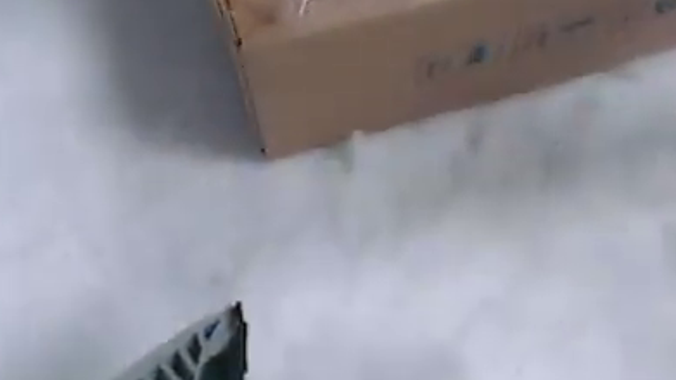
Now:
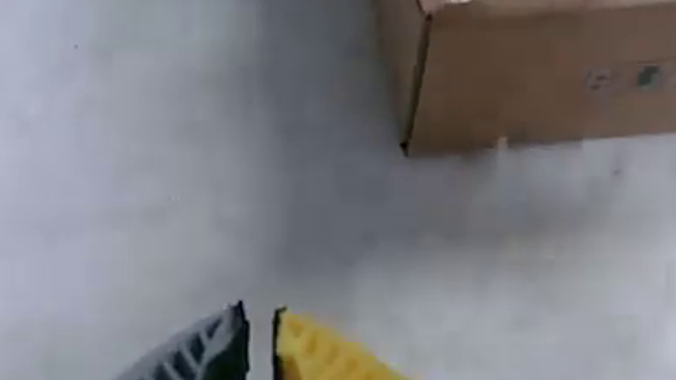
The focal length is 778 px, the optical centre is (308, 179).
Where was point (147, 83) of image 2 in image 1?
[3, 123]
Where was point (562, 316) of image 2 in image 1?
[435, 294]
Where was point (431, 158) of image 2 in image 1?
[295, 155]
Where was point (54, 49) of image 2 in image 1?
out of view
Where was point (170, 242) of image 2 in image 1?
[45, 284]
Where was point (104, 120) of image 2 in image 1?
out of view
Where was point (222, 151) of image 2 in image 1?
[86, 181]
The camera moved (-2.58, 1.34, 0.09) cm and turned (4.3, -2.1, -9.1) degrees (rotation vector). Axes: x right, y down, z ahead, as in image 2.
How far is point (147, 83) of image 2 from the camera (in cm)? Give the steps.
Same point in image 1: (3, 123)
Lens distortion: small
Corrected for the turn = (3, 123) rotated by (-4.3, 2.1, 9.1) degrees = (45, 137)
Parallax in x = 45 − 147 = -102 px
Pixels from centre = 45 − 308 = -263 px
Depth = (focal length × move right − pixels from centre × move ahead) / parallax = (778 × (-2.58) − (-263) × 0.09) / (-102) = (-2007.24 − (-23.67)) / (-102) = -1983.57 / (-102) = 19.4 cm
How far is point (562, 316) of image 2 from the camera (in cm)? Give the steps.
Same point in image 1: (435, 294)
Lens distortion: small
Corrected for the turn = (435, 294) rotated by (-4.3, 2.1, 9.1) degrees = (442, 377)
Parallax in x = 442 − 562 = -120 px
Pixels from centre = 442 − 308 = 134 px
Depth = (focal length × move right − pixels from centre × move ahead) / parallax = (778 × (-2.58) − 134 × 0.09) / (-120) = (-2007.24 − 12.06) / (-120) = -2019.3 / (-120) = 16.8 cm
